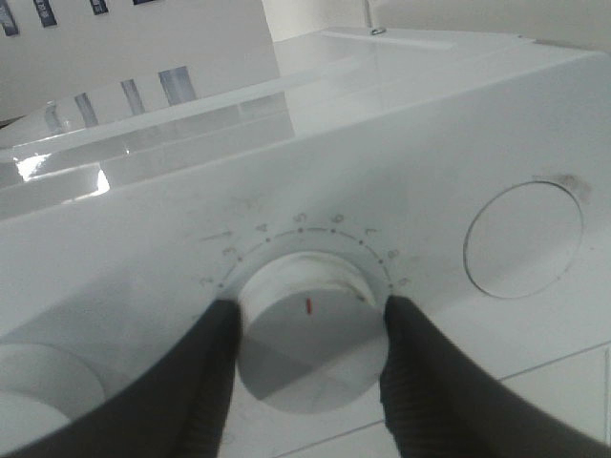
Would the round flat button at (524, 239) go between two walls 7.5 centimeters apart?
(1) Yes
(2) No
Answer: 1
